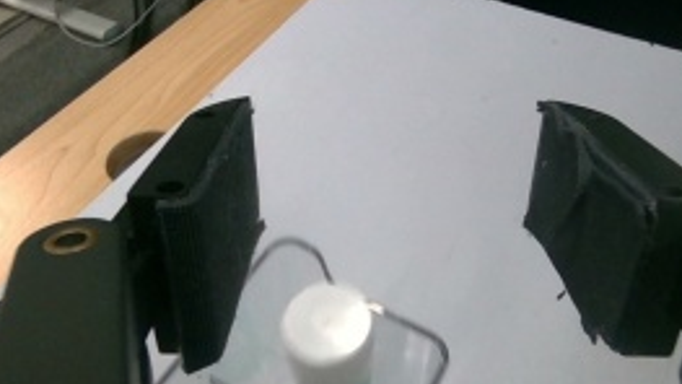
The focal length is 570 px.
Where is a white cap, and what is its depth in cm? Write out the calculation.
Location: (325, 320)
Edge pixels: (283, 341), (369, 341)
Size in the image = 369 − 283 = 86 px
True size ≈ 2.4 cm
Depth = focal length × true size / size in the image = 570 × 2.4 / 86 = 15.9 cm
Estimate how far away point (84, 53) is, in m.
1.433
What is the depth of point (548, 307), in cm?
27.0
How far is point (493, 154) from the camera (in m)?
0.335
